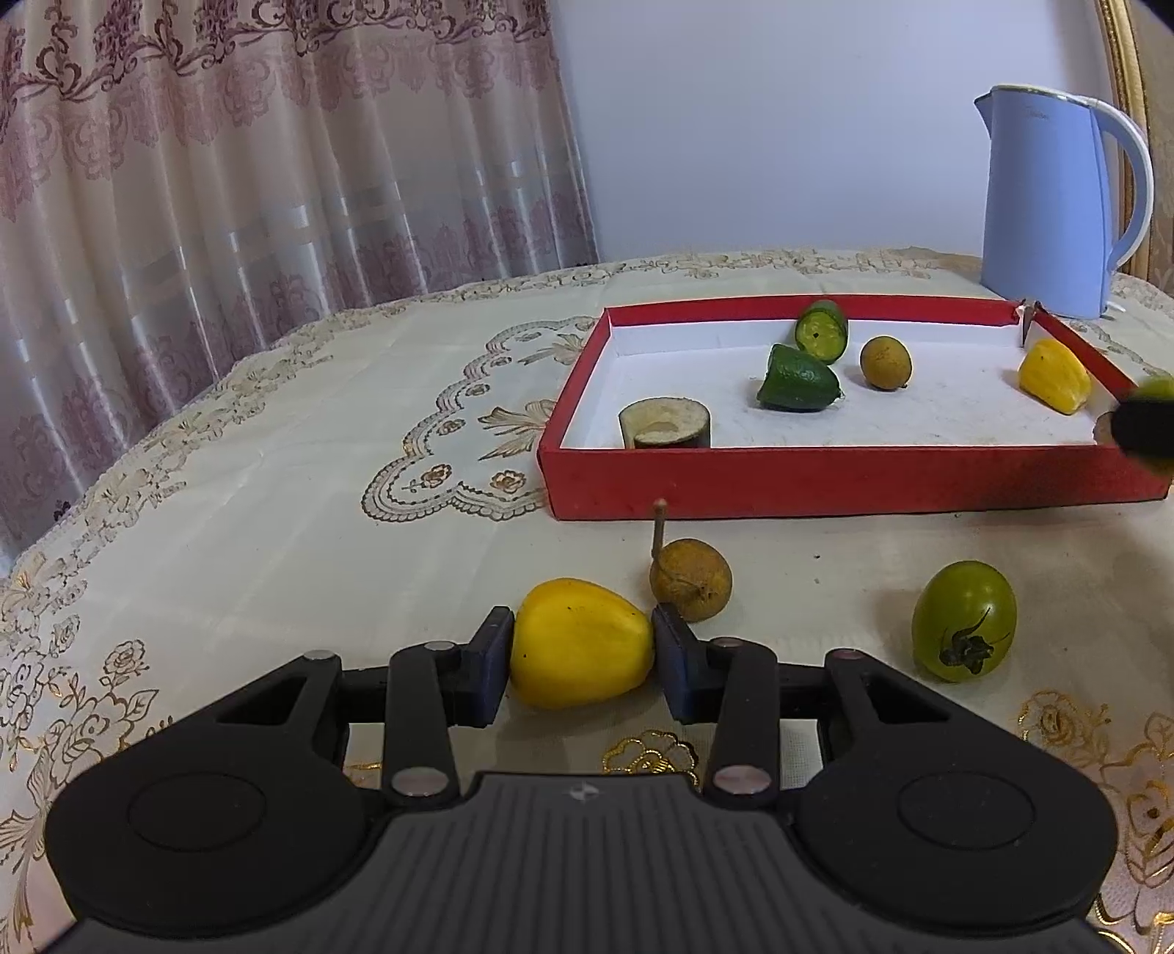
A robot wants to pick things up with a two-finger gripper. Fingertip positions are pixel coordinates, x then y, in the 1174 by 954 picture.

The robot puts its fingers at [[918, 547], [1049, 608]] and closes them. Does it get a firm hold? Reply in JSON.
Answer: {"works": false, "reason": "misses"}

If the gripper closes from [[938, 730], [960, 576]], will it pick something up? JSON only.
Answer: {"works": true}

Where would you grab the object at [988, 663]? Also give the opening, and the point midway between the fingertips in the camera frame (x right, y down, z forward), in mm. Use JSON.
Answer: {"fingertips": [[880, 608], [1027, 682]], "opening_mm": 56, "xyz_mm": [110, 47, 131]}

